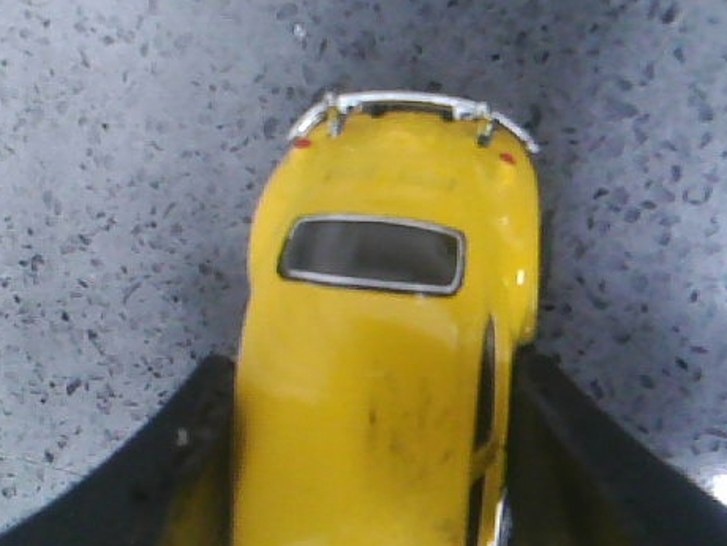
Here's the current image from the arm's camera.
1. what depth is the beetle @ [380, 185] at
It's 11.1 centimetres away.
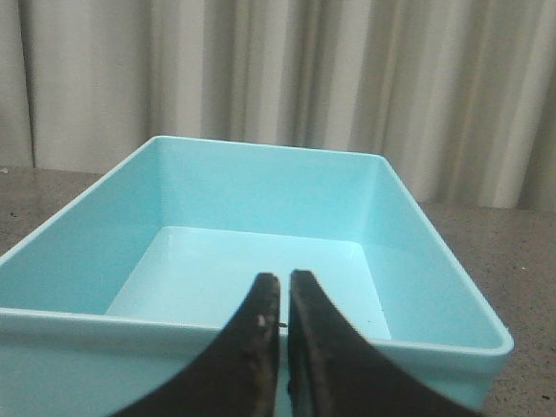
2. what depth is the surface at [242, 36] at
It's 63.1 centimetres away.
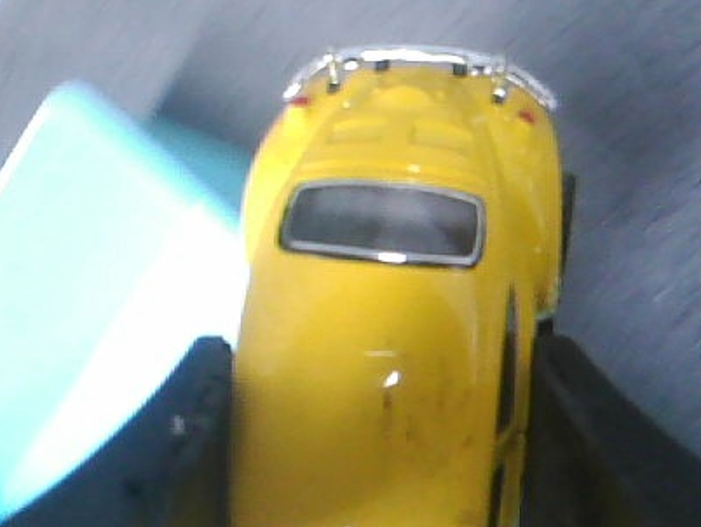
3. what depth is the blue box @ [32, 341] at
It's 36.7 centimetres away.
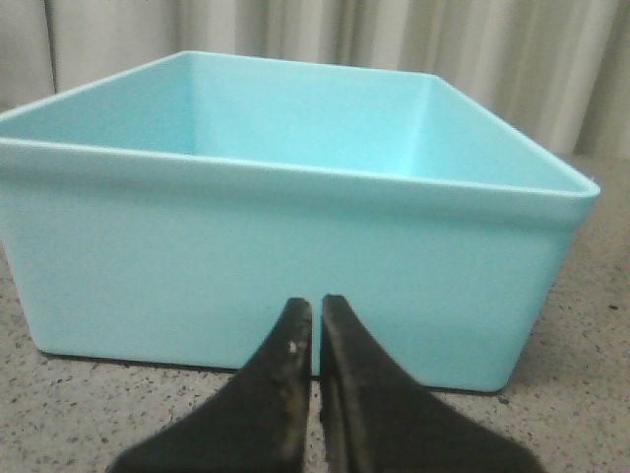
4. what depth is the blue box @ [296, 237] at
It's 18.9 centimetres away.
